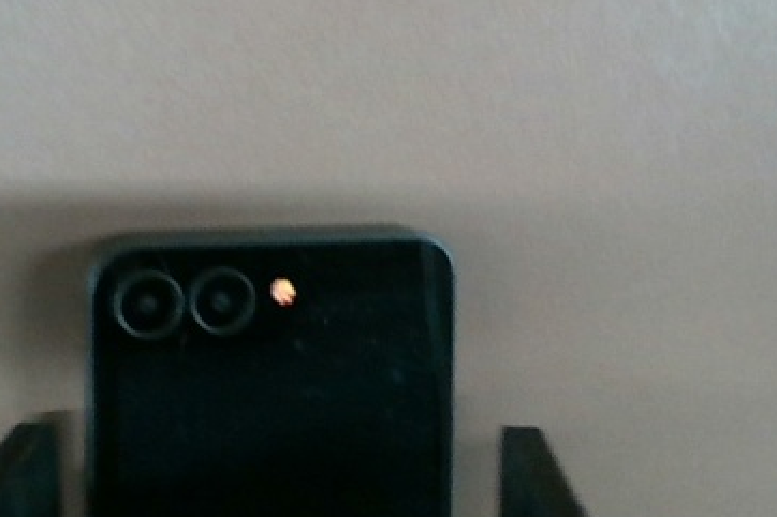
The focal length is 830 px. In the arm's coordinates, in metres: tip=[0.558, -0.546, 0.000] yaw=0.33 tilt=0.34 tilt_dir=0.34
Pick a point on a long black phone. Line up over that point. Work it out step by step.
Long black phone: at (269, 434)
Spot straight below the gripper: (278, 452)
Error right in the picture: about -0.007 m
Error up in the picture: about 0.015 m
Picture right, in the arm's axes = (cos(yaw), sin(yaw)) = (cos(0.33), sin(0.33)) = (0.946, 0.324)
Picture up, in the arm's axes = (-sin(yaw), cos(yaw)) = (-0.324, 0.946)
Move = error right * picture right + error up * picture up = -0.007 * (0.946, 0.324) + 0.015 * (-0.324, 0.946) = (-0.011, 0.012) m
Target = tip + move = (0.558, -0.546) + (-0.011, 0.012) = (0.547, -0.534) m
Length of the move = sqrt((-0.011)^2 + 0.012^2) = 0.016 m
Lined up before the move (within 0.02 m)? 0.016 < 0.02, so yes
